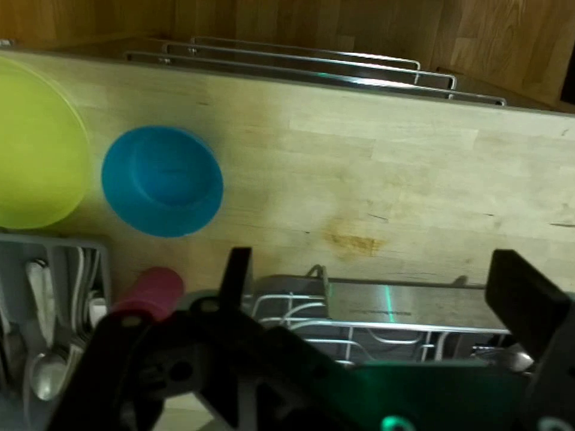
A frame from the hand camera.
point [519, 411] depth from viewpoint: 74 millimetres
point [346, 288] depth: 454 millimetres
point [474, 236] distance from viewpoint: 507 millimetres
range to point [242, 202]: 491 millimetres
depth to point [118, 166]: 447 millimetres
depth at point [291, 182]: 481 millimetres
point [428, 111] depth value: 447 millimetres
distance between point [519, 411] and point [118, 166]: 437 millimetres
